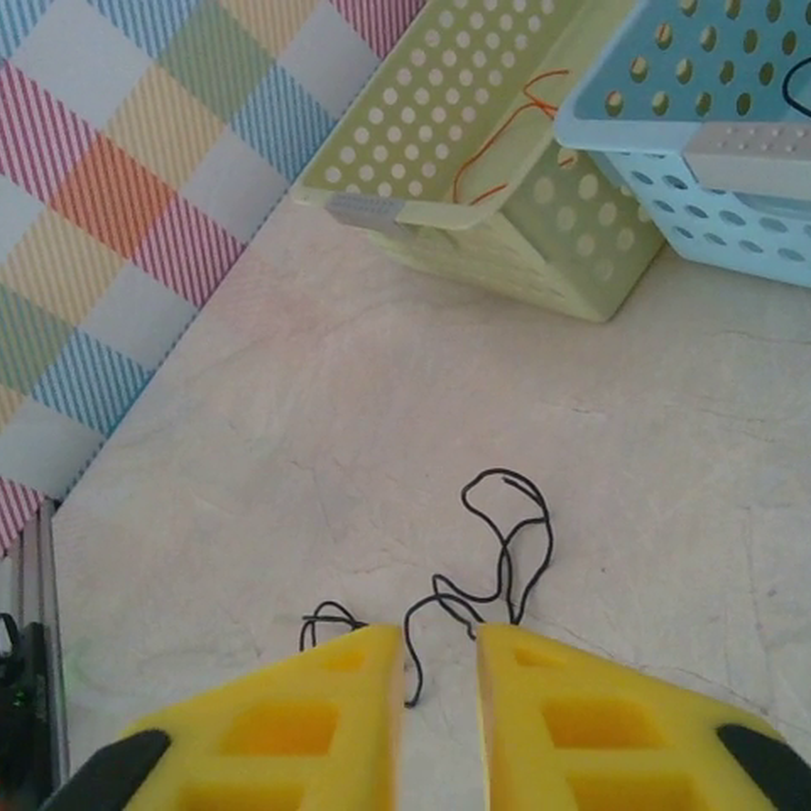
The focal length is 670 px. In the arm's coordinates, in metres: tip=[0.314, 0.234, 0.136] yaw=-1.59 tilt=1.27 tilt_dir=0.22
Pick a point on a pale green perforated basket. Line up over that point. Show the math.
Pale green perforated basket: pixel (565, 240)
Going straight down, the gripper lands at: (746, 804)
Gap right in the picture ≈ 0.008 m (as if seen from straight overhead; perspective puts the point's pixel left of the landing spot)
Gap up in the picture ≈ 0.176 m
Picture right, in the arm's axes = (cos(yaw), sin(yaw)) = (cos(-1.59), sin(-1.59)) = (-0.019, -1.000)
Picture up, in the arm's axes = (-sin(yaw), cos(yaw)) = (1.000, -0.019)
Move = gap right × picture right + gap up × picture up = 0.008 × (-0.019, -1.000) + 0.176 × (1.000, -0.019) = (0.176, -0.011) m
New position = tip + move = (0.314, 0.234) + (0.176, -0.011) = (0.490, 0.223) m
Distance to move = √(0.176² + (-0.011)²) = 0.176 m
Lined up before moving (within 0.02 m)? 0.176 ≥ 0.02, so no
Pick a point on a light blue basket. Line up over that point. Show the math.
Light blue basket: pixel (690, 66)
Going straight down, the gripper lands at: (746, 804)
Gap right in the picture ≈ 0.072 m (as if seen from straight overhead; perspective puts the point's pixel left of the landing spot)
Gap up in the picture ≈ 0.215 m
Picture right, in the arm's axes = (cos(yaw), sin(yaw)) = (cos(-1.59), sin(-1.59)) = (-0.019, -1.000)
Picture up, in the arm's axes = (-sin(yaw), cos(yaw)) = (1.000, -0.019)
Move = gap right × picture right + gap up × picture up = 0.072 × (-0.019, -1.000) + 0.215 × (1.000, -0.019) = (0.214, -0.076) m
New position = tip + move = (0.314, 0.234) + (0.214, -0.076) = (0.528, 0.158) m
Distance to move = √(0.214² + (-0.076)²) = 0.227 m
Lined up before moving (within 0.02 m)? 0.227 ≥ 0.02, so no
